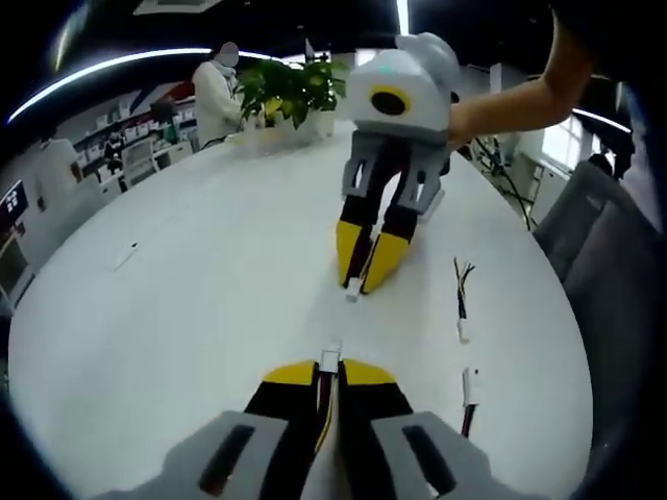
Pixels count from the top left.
between the potted plant @ 287,89 and the plug @ 354,291 which is further from camera
Answer:
The potted plant.
Now find how far the broad white table @ 188,302 is from the potted plant @ 287,89.
Answer:
59.1 cm.
What is the depth value of the broad white table @ 188,302?
Answer:
15.9 cm.
How far apart are the plug @ 354,291 and point 410,199 in real space, point to point?
Answer:
7.9 cm.
What is the distance between point 214,425 and point 312,196, measured point to point?
Answer:
30.1 cm.
Which is the more distant of point 214,425 and point 312,196?
Answer:
Point 312,196.
Which is farther out, point 410,199 or point 443,379?
Answer:
Point 410,199.
Could you estimate how far point 292,234 is from the camera?
Answer:
23.2 cm.
